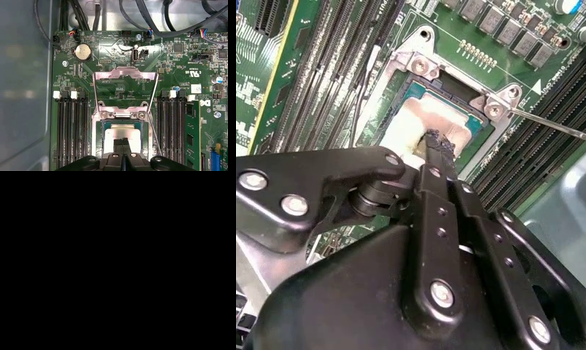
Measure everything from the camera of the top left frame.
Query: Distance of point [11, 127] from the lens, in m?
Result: 0.113 m
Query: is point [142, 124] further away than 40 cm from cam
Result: No
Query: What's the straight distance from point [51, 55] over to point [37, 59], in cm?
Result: 3.1 cm
